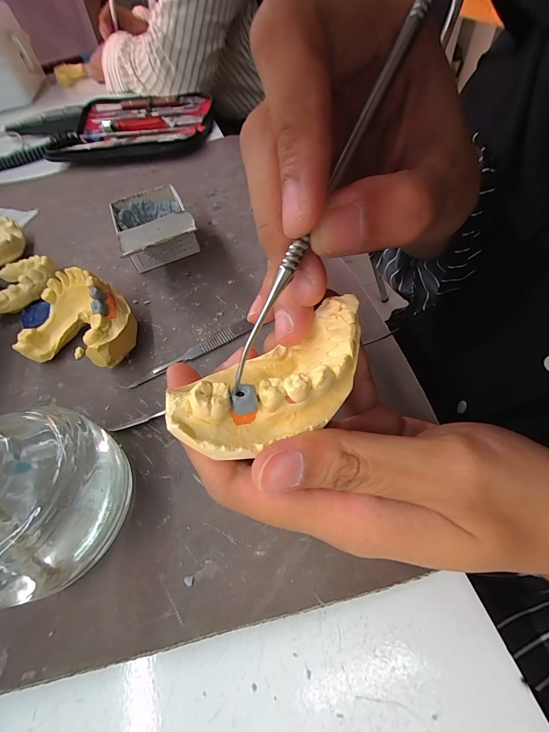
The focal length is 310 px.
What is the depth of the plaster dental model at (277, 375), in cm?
9.3
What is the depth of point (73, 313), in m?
0.18
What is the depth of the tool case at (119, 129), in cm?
42.9
